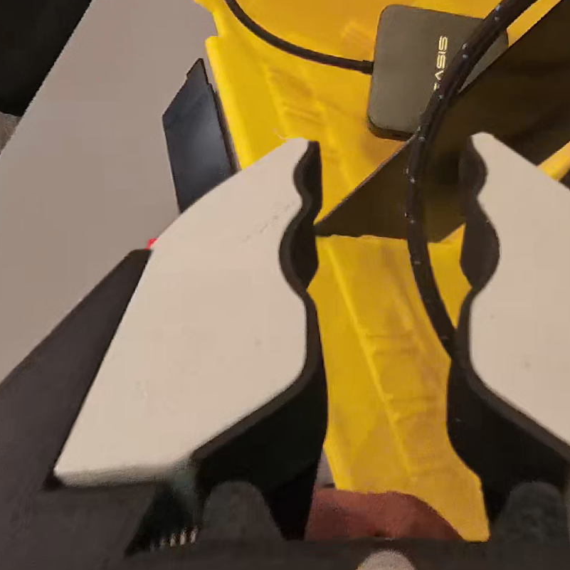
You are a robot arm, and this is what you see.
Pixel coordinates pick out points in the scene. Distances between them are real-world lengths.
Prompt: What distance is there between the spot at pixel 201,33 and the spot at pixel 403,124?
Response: Approximately 0.32 m

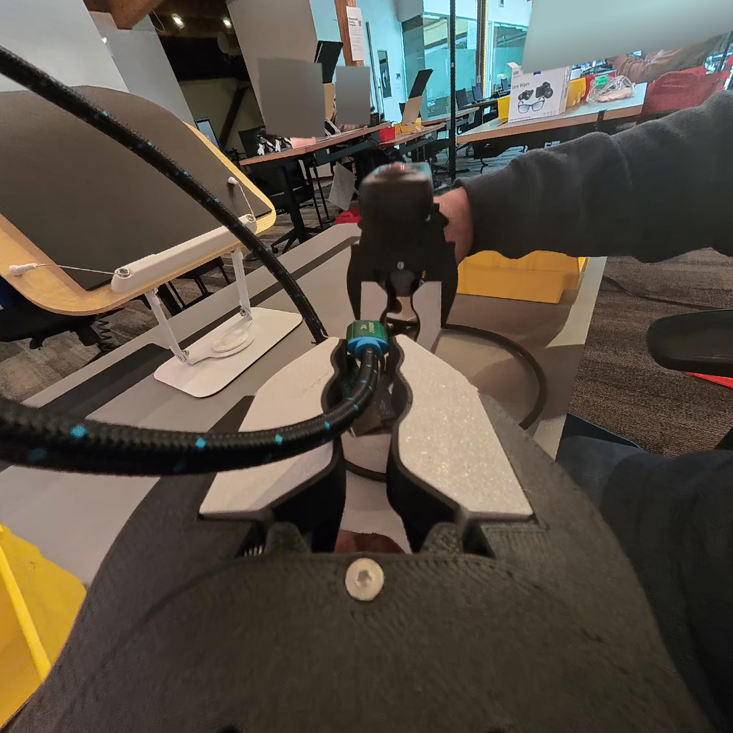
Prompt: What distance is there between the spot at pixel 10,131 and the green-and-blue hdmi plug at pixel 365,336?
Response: Approximately 0.57 m

